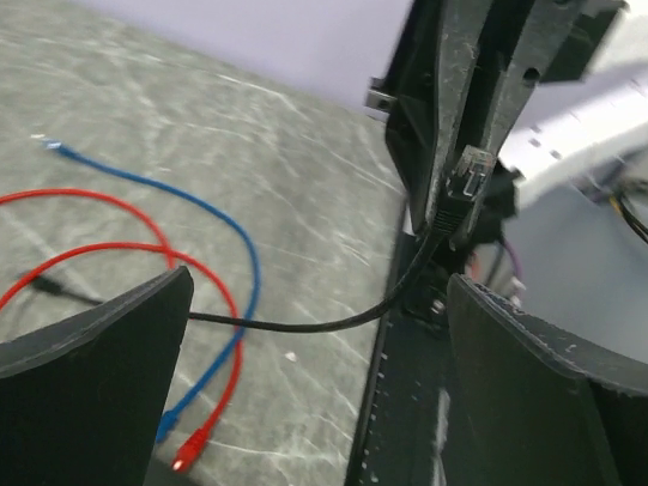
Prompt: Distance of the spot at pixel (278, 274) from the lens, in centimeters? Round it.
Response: 49 cm.

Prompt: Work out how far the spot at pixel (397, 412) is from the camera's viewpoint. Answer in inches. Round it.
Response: 17 in.

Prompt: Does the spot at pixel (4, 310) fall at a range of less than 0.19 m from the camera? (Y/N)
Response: N.

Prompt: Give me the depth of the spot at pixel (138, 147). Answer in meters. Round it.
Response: 0.55 m.

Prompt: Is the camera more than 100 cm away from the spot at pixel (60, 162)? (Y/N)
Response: N.

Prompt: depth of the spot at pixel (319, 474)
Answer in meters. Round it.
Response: 0.38 m.

